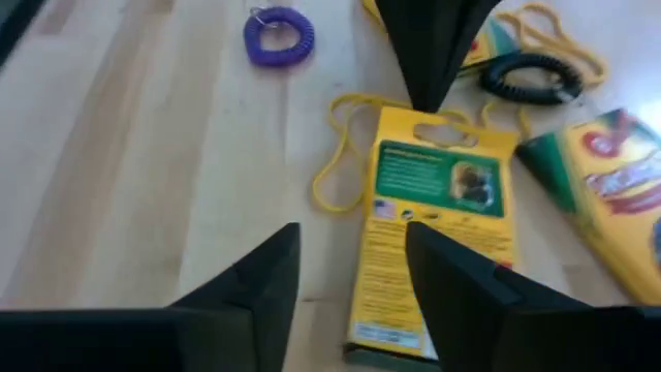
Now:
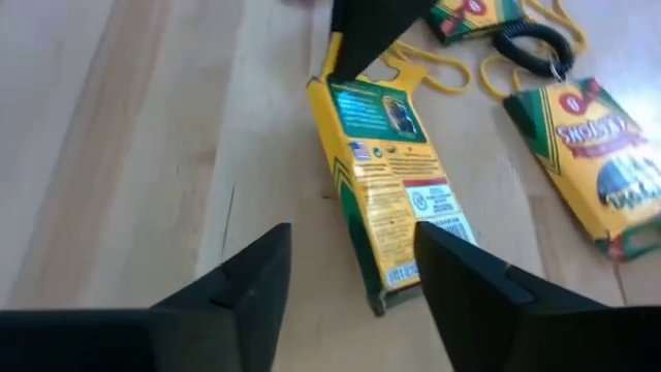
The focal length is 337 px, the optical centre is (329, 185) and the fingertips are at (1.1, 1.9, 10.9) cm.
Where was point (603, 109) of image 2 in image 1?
[641, 147]
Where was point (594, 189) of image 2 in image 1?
[647, 252]
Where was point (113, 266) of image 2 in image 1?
out of view
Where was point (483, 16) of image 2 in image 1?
[474, 52]
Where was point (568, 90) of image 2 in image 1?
[592, 129]
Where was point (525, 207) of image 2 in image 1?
[561, 280]
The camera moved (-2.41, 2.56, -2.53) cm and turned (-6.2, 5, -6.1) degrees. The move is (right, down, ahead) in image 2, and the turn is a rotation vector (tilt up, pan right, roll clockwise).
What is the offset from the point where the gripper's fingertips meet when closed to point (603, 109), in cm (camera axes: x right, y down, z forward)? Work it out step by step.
Same point in image 1: (641, 147)
Lens distortion: small
Without the rotation = (641, 147) rotated by (6.2, -5, 6.1) degrees = (598, 144)
Disparity in y = 144 - 109 = 35 px
Pixels from centre = 144 - 185 = -41 px
Depth = (focal length * move down - pixels from centre * move ahead) / disparity = (337 * 2.56 - (-41) * (-2.53)) / 35 = (862.72 - 103.73) / 35 = 758.99 / 35 = 21.7 cm
Right of the camera: about 18.0 cm
Down from the camera: about -5.0 cm
From the fingertips = (right, down, depth) - fingertips = (18.0, -5.0, 21.7) - (1.1, 1.9, 10.9) = (16.9, -6.9, 10.8) cm
Would closing now pinch that exact spot? no
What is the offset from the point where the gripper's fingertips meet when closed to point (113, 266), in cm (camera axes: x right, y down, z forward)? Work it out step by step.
Same point in image 1: out of view, so can't triangulate
Depth: about 14.8 cm
Right of the camera = (x - centre x) * depth / focal length = (113 - 329) * 14.8 / 337 = -9.5 cm
Down from the camera = (y - centre y) * depth / focal length = (266 - 185) * 14.8 / 337 = 3.6 cm
From the fingertips = (right, down, depth) - fingertips = (-9.5, 3.6, 14.8) - (1.1, 1.9, 10.9) = (-10.6, 1.7, 3.9) cm
Would closing now pinch that exact spot? no
